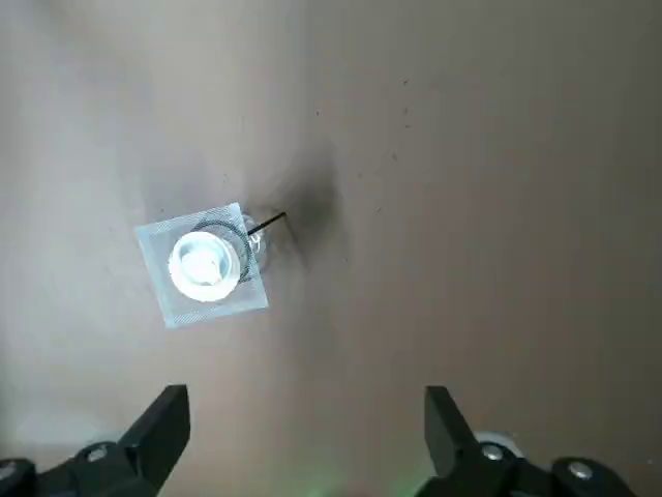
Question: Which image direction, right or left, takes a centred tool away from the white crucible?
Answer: right

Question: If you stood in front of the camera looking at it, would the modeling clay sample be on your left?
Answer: no

